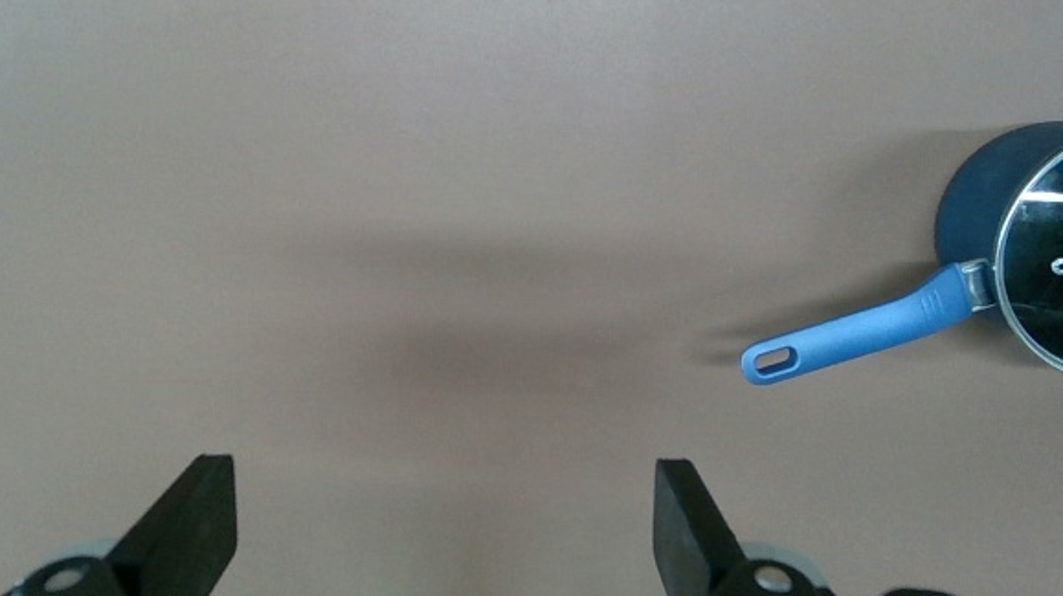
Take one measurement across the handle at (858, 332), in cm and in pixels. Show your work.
Real size ≈ 17.0 cm
Opposite edges: (747, 378), (983, 281)
Size in the image = √((983 − 747)² + (378 − 281)²) = 255 px
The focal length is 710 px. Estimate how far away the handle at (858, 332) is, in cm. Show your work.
Depth = focal length × real size ÷ size in the image = 710 × 17.0 ÷ 255 = 47.3 cm
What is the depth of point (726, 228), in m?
0.542
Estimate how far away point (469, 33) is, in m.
0.531
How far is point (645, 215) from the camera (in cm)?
54.5
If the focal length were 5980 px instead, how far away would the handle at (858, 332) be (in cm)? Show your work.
Depth = focal length × real size ÷ size in the image = 5980 × 17.0 ÷ 255 = 398.7 cm
